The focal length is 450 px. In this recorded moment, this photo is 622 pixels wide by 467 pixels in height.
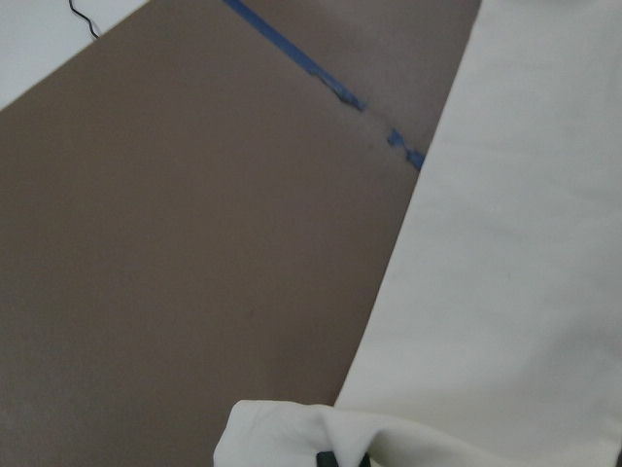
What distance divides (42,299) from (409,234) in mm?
262

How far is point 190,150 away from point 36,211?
0.447 ft

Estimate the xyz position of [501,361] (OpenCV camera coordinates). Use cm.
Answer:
(9.8, 6.5, 23.4)

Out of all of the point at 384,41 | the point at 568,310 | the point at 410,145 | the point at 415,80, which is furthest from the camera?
the point at 384,41

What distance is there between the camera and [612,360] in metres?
0.22

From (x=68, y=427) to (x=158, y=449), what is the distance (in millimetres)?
65

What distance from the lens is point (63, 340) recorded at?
30.5 cm

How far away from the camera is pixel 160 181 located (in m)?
0.34

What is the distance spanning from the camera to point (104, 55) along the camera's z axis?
0.42 metres

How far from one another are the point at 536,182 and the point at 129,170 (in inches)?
11.46

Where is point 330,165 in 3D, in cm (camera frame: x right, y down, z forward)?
(1.3, -4.9, 31.3)

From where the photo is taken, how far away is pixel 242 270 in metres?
0.29

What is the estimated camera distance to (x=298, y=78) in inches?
13.88

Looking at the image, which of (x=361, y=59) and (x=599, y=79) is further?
(x=361, y=59)

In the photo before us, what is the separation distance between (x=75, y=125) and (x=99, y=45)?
0.09 m

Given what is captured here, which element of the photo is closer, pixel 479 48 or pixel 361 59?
pixel 479 48

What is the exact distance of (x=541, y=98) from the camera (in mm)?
295

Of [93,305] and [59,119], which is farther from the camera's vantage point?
[59,119]

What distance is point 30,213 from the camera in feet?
1.19

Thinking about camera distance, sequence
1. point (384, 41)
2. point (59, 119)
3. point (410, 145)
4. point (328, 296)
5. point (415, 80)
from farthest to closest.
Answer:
point (59, 119)
point (384, 41)
point (415, 80)
point (410, 145)
point (328, 296)

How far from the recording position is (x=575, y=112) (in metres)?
0.29

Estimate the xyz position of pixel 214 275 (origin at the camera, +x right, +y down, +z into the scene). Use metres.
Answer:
(-0.064, 0.026, 0.299)

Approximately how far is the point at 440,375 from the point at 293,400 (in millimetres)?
82
